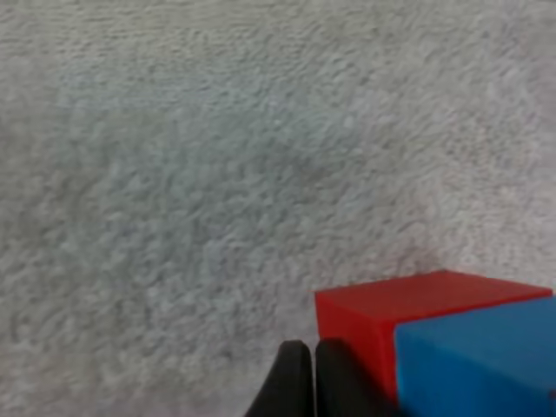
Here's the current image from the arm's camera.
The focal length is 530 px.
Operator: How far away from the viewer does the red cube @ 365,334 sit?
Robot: Roughly 0.084 m.
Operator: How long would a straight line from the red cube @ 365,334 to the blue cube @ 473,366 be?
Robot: Roughly 0.024 m.
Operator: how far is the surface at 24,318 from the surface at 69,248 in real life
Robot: Roughly 0.018 m.
